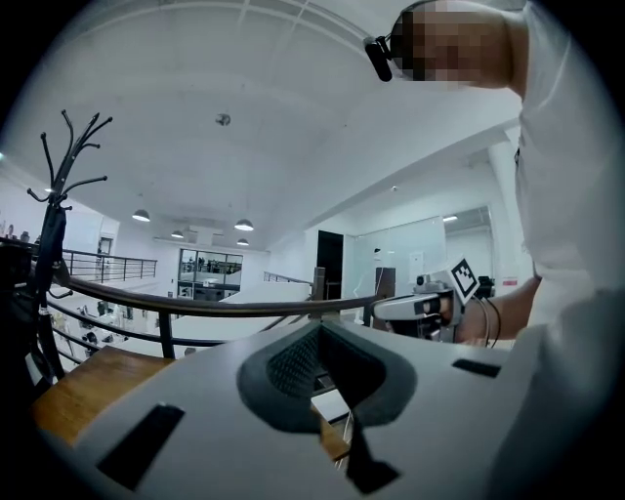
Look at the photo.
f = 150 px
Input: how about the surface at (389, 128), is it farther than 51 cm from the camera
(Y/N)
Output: Y
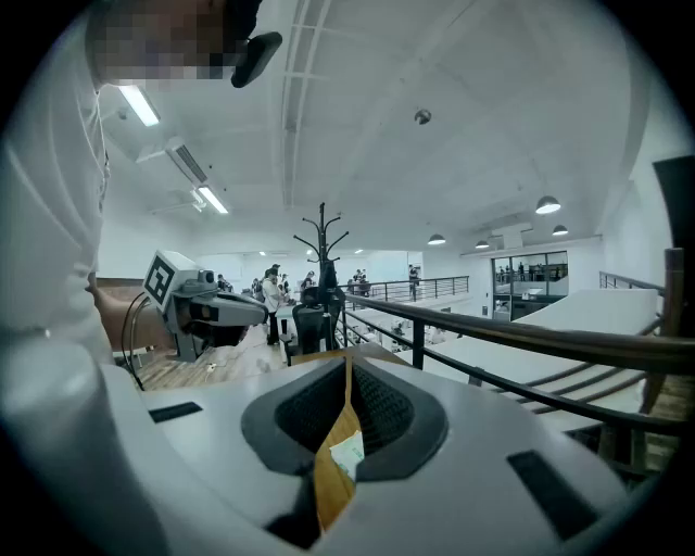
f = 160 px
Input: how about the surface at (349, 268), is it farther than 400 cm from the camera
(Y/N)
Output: Y
